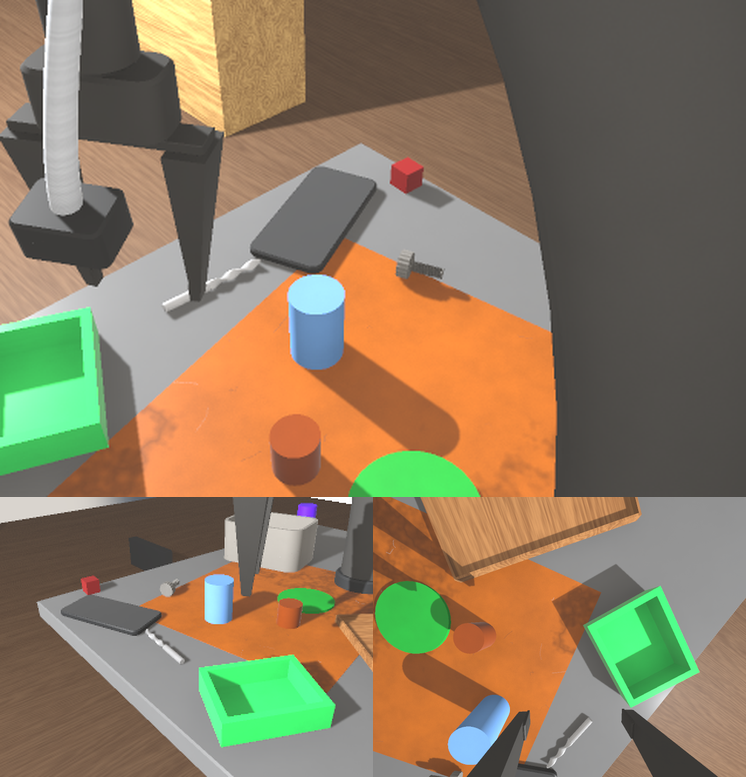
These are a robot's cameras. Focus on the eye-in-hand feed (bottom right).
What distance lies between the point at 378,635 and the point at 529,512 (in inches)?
9.29

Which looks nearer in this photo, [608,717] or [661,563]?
[661,563]

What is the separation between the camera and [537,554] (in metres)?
0.178

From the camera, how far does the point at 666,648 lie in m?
0.195

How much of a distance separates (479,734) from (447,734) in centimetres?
10.8

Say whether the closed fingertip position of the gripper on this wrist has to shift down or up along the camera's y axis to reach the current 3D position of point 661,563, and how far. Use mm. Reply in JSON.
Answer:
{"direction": "up", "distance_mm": 140}

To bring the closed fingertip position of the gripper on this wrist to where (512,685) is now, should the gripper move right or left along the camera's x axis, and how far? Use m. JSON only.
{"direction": "left", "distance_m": 0.073}

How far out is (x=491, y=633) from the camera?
18.0cm

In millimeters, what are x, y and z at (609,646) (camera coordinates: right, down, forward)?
(63, 12, 193)

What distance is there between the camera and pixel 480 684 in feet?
0.657

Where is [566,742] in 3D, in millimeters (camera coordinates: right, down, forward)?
(10, 145, 210)

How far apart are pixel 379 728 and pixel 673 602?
1.369 ft

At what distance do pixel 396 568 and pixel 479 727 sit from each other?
0.675 ft

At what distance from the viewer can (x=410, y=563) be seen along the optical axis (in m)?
0.180

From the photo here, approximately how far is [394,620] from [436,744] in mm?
172

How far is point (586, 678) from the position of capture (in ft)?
0.662

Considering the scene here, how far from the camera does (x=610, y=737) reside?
21.3cm

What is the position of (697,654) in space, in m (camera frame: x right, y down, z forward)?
(0.179, 0.022, 0.200)

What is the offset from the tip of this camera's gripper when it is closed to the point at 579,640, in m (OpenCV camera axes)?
(0.015, -0.048, 0.094)

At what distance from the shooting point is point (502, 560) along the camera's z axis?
0.585ft

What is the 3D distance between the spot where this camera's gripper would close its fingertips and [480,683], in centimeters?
15.1

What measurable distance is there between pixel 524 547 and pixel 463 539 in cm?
7.0

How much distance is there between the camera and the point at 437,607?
183mm

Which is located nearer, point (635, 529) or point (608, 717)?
point (635, 529)
